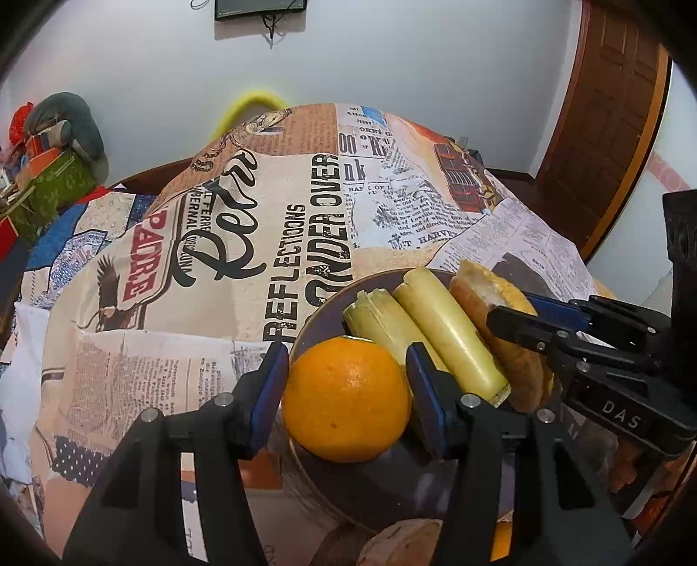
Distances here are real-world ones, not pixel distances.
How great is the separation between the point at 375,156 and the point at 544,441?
451 mm

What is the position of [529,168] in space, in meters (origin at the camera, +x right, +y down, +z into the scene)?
(1.585, -0.987, 1.812)

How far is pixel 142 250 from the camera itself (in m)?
0.219

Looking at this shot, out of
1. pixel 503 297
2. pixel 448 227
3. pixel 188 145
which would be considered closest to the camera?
pixel 503 297

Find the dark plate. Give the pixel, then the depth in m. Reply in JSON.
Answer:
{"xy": [331, 305], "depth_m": 0.181}

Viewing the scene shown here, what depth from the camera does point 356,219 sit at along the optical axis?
1.004ft

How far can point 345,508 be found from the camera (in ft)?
0.328

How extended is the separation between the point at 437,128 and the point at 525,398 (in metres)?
1.684

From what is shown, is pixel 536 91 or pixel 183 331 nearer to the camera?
pixel 183 331

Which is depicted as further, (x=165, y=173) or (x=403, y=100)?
(x=403, y=100)

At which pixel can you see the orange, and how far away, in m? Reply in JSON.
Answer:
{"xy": [344, 401], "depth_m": 0.102}

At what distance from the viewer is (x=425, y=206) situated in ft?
1.017

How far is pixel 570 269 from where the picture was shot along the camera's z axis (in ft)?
0.884

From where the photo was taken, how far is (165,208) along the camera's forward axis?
25.2 cm

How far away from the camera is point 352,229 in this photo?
0.292m

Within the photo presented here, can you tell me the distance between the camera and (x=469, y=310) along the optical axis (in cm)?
16.2

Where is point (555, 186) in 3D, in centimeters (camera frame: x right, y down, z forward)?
(164.0, -75.5, 156.6)

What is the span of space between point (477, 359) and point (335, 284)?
0.125 m

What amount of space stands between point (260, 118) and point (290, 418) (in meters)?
0.545
